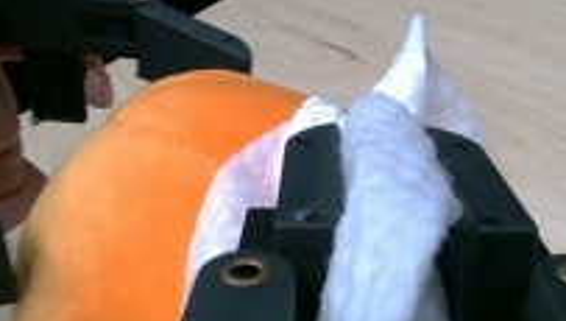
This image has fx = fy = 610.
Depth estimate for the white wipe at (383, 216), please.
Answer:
approx. 76 mm
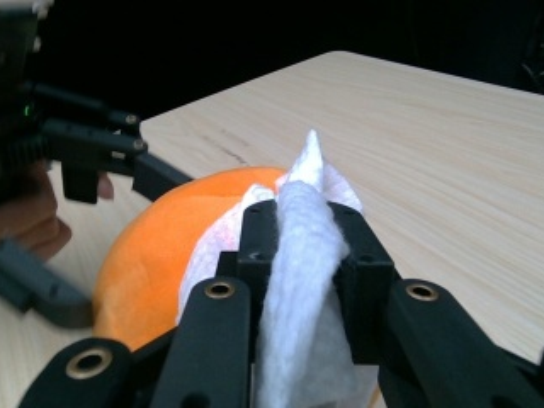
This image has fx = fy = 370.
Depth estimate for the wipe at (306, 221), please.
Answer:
approx. 85 mm
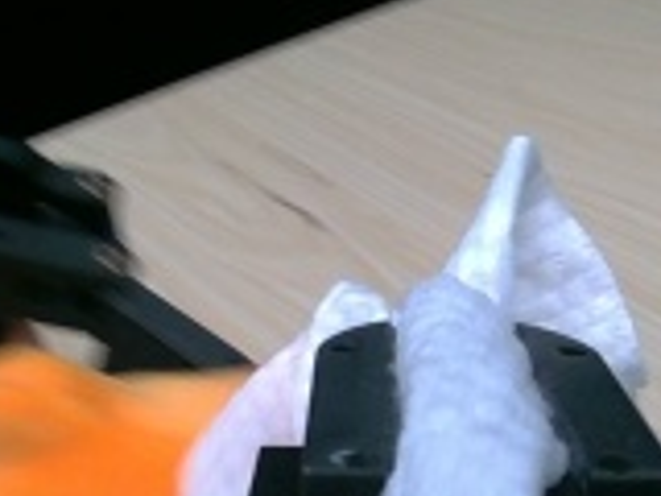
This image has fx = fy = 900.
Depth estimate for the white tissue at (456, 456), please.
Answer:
approx. 76 mm
